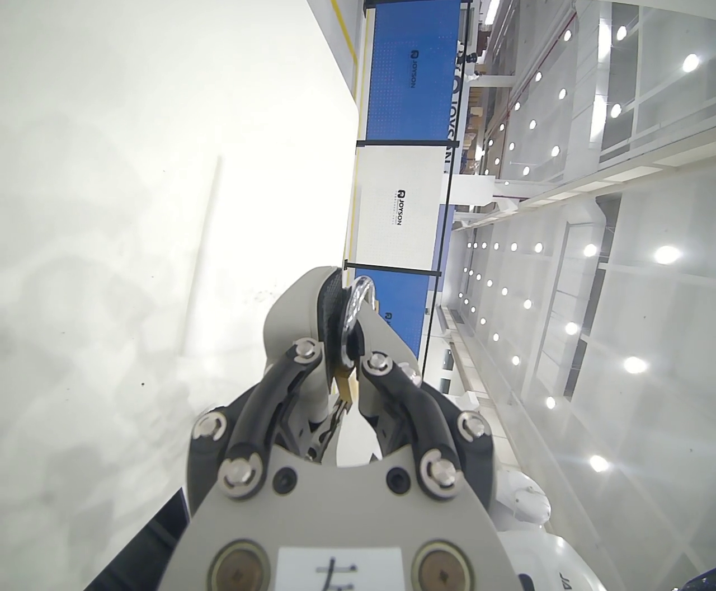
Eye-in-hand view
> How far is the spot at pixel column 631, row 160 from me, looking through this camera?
155.2 in
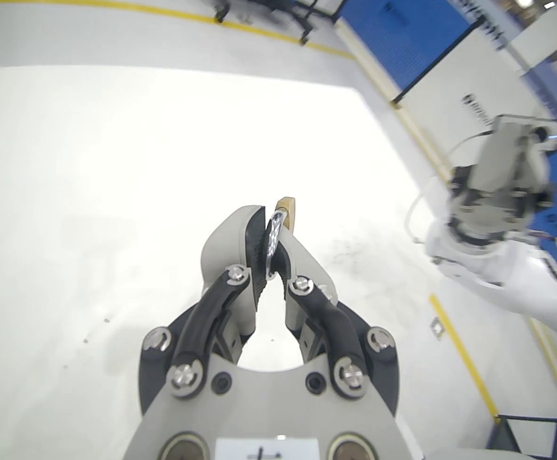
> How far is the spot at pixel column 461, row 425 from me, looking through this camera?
52.6 in
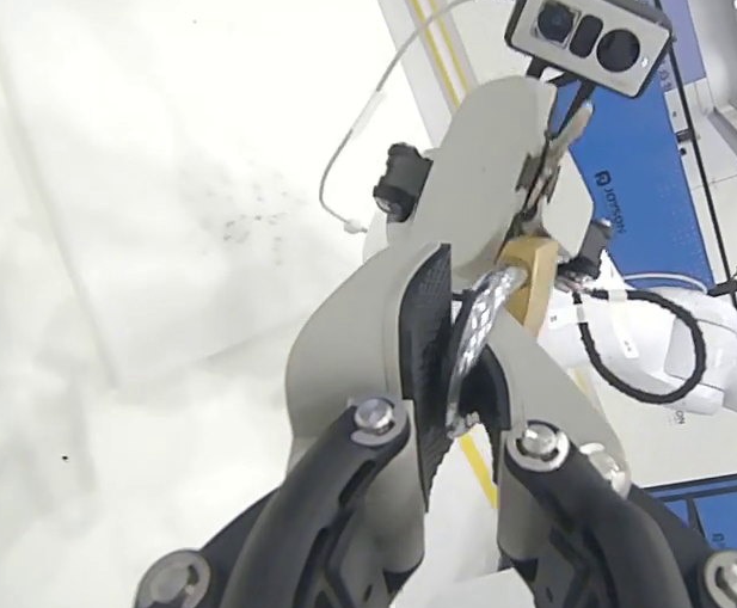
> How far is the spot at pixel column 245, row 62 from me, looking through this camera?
17.9 in
